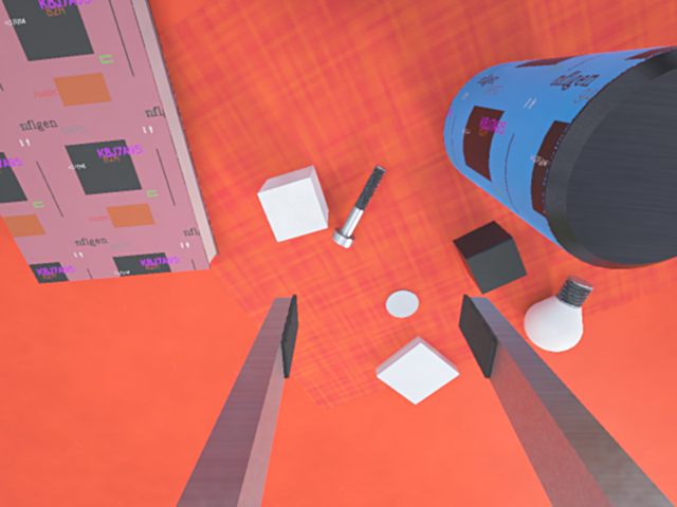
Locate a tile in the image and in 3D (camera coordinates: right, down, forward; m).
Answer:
[417, 370], at (0.064, 0.095, 0.284)

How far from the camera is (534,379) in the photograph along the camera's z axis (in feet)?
0.205

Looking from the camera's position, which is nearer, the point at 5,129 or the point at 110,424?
the point at 5,129

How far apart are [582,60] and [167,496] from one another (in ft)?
1.616

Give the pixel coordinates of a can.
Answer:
[578, 150]

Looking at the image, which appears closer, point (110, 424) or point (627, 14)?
point (627, 14)

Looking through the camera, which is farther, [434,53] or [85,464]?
[85,464]

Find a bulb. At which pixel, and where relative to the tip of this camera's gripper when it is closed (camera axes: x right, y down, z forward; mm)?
(559,316), offset (138, 27, 144)

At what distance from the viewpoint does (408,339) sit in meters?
0.282

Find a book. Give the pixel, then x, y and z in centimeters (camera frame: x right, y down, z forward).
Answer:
[95, 145], at (-13.4, -6.0, 19.4)

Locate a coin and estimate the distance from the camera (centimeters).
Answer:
(402, 303), 26.4 centimeters

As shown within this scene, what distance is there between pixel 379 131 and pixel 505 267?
4.50 inches

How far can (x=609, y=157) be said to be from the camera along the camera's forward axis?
0.322 ft

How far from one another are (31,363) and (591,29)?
1.499 ft

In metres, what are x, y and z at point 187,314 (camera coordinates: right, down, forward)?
(-0.116, 0.047, 0.270)

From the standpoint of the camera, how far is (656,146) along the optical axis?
0.097 m

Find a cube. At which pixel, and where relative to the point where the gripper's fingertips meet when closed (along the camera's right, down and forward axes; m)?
[294,204], offset (-0.036, -0.043, 0.105)

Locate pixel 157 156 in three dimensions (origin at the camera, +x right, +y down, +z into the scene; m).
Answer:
(-0.102, -0.054, 0.197)

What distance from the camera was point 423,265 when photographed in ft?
0.826

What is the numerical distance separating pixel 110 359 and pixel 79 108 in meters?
0.202

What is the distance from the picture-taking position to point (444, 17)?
7.31 inches

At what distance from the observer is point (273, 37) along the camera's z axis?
18.9cm

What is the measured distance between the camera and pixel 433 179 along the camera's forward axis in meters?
0.224
